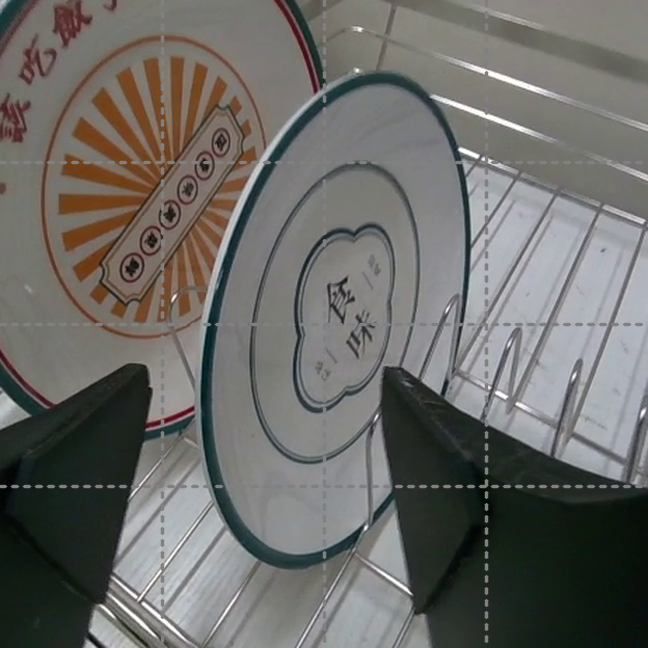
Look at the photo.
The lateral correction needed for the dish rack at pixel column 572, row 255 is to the right.
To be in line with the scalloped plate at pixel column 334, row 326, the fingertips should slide 2.5 cm right.
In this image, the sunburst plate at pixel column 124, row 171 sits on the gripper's left.
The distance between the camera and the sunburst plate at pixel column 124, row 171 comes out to 20.6 cm.
